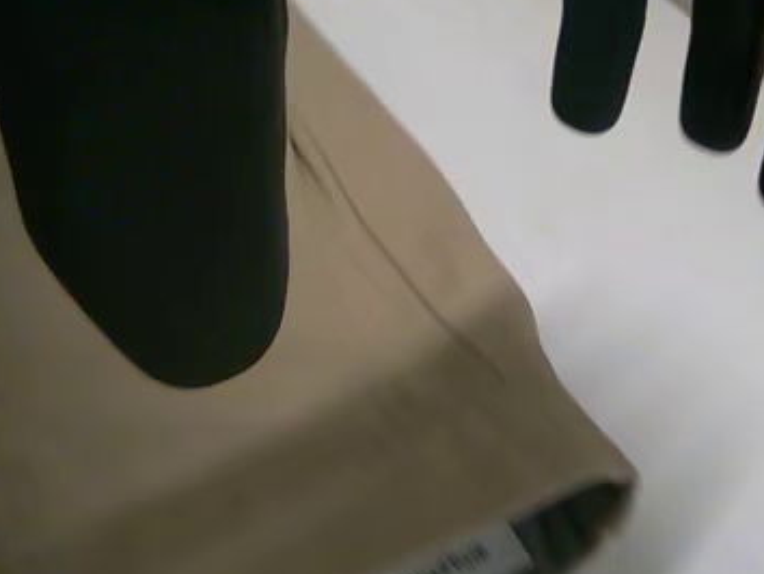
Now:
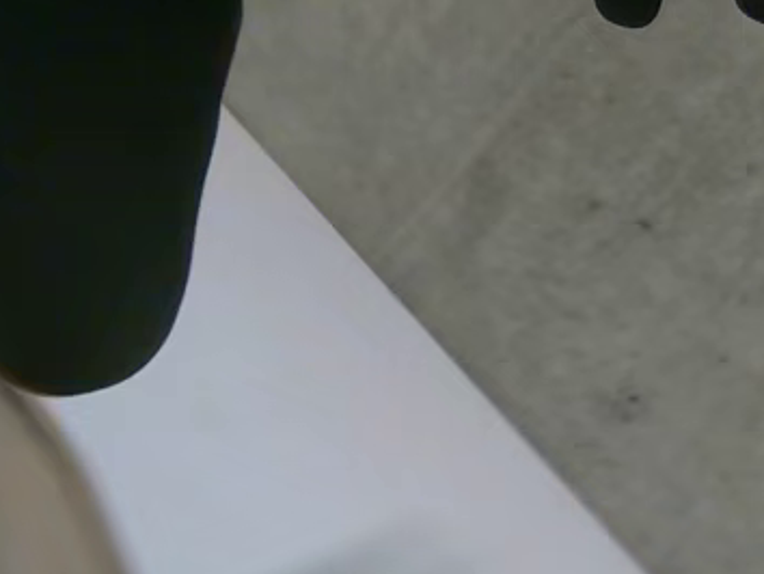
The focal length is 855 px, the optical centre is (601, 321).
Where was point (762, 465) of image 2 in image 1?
out of view
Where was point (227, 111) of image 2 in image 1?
out of view
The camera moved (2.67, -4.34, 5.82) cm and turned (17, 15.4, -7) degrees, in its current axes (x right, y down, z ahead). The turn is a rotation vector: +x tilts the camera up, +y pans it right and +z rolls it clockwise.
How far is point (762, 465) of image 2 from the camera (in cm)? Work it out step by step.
In image 1: out of view, so can't triangulate
Depth by eye ≈ 55.8 cm
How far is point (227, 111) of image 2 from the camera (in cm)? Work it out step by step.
In image 1: out of view, so can't triangulate
Depth by eye ≈ 67.2 cm
